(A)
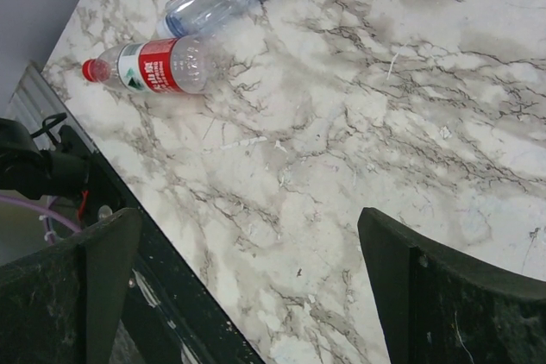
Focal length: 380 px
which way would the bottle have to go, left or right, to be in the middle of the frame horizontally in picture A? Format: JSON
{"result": "right"}
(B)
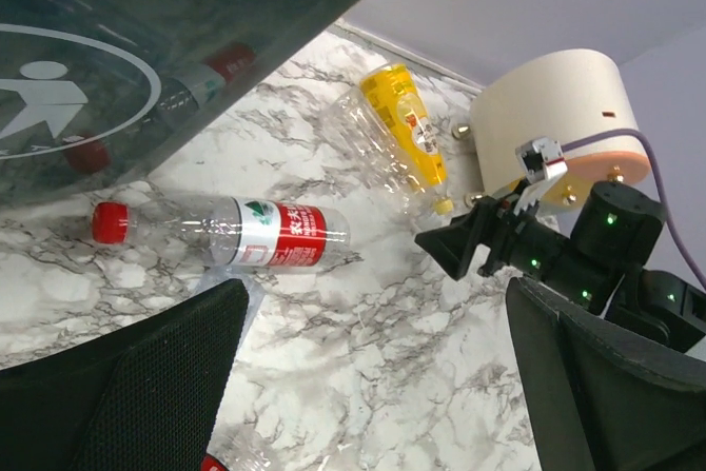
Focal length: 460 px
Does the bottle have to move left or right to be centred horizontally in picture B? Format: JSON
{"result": "right"}
